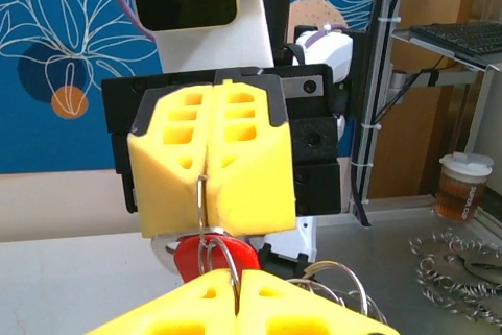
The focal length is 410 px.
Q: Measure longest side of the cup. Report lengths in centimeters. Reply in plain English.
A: About 14.4 centimetres.
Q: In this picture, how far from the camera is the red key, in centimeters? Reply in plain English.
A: Around 10.7 centimetres.
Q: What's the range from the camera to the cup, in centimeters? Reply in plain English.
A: 81.5 centimetres.
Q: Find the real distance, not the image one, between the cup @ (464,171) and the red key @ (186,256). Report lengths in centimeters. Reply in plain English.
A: Around 85.4 centimetres, point to point.
